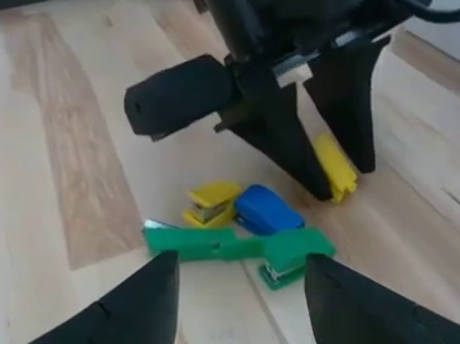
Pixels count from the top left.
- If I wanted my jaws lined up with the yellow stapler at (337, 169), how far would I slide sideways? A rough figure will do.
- Centering the tool tip on the yellow stapler at (337, 169) calls for a sideways translation of 7 cm to the right.
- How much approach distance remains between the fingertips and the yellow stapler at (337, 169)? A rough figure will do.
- The approach depth from the fingertips to the yellow stapler at (337, 169) is about 14 cm.
